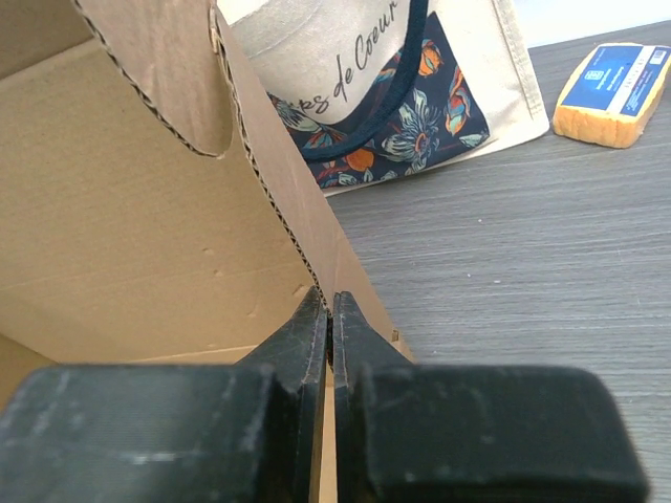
farther from viewpoint the spot at pixel (50,309) vs the spot at pixel (408,119): the spot at pixel (408,119)
the spot at pixel (302,345) vs the spot at pixel (178,304) nearer: the spot at pixel (302,345)
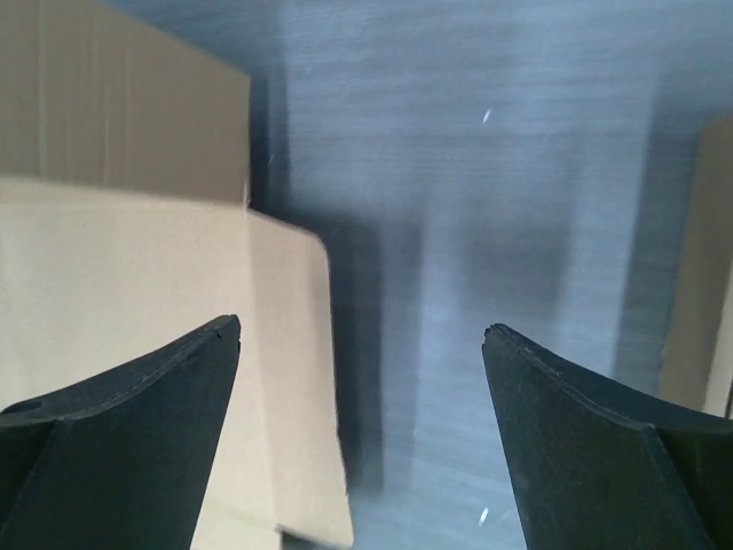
farther from viewpoint the spot at pixel (272,119) vs the spot at pixel (138,55): the spot at pixel (272,119)
the spot at pixel (552,447) vs the spot at pixel (409,195) nearer: the spot at pixel (552,447)
